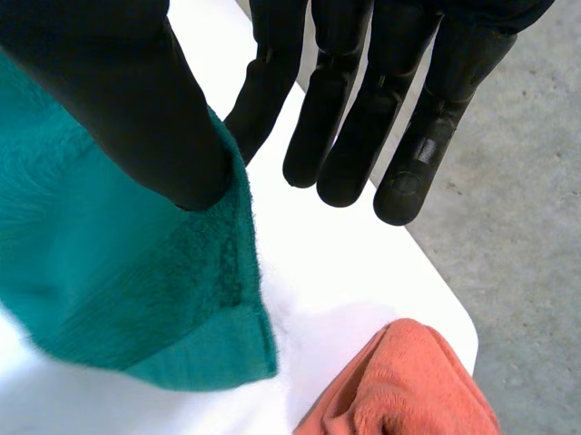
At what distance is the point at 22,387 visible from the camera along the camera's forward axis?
0.195m

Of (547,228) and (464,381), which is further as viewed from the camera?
(547,228)

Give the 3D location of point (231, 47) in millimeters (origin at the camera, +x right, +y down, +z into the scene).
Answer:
(-91, -271, 578)

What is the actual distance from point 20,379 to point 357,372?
0.870 ft

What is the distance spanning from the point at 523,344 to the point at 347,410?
1.485 feet

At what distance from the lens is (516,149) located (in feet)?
1.716

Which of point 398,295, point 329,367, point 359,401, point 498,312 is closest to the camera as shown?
point 359,401

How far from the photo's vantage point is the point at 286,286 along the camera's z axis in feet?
1.200

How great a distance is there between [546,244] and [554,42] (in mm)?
284

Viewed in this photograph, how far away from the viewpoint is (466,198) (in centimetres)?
57.9

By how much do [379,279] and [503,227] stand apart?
0.778 ft

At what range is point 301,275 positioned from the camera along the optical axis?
390 millimetres

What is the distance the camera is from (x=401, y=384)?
276 millimetres

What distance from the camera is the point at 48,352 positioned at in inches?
8.14

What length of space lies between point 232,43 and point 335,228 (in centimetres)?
35.7

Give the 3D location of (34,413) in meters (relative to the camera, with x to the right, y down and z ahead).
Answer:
(-0.138, 0.108, 0.193)

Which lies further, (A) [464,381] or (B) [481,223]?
(B) [481,223]

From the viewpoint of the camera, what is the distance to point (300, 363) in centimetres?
32.4

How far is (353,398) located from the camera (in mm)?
313

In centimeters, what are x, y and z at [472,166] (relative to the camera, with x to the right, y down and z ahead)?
(29.2, -7.6, 56.1)

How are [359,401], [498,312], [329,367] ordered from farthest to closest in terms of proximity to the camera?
[498,312] > [329,367] > [359,401]

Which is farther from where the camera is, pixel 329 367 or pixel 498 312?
pixel 498 312

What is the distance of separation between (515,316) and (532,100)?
1.125 ft
